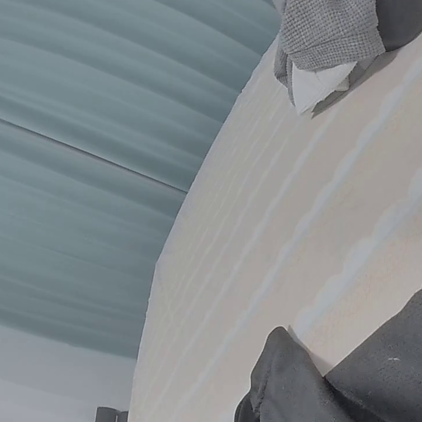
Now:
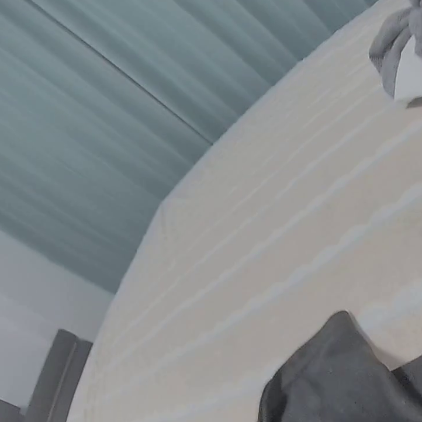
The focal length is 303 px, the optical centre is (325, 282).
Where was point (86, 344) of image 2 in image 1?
[124, 414]
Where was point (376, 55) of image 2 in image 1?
[280, 74]
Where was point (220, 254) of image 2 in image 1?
[201, 299]
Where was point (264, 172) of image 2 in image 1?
[222, 212]
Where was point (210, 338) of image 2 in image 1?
[205, 376]
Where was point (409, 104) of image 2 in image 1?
[313, 112]
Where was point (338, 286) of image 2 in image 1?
[280, 302]
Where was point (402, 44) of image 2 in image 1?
[292, 59]
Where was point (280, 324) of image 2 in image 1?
[246, 348]
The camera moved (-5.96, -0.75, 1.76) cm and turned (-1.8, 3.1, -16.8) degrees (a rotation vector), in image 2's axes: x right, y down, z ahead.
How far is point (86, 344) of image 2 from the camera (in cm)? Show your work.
In image 1: (124, 414)
Lens distortion: too large to triangulate
Estimated depth ≈ 190.7 cm
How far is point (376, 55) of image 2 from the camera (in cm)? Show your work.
In image 1: (280, 74)
Lens distortion: too large to triangulate
Estimated depth ≈ 33.0 cm
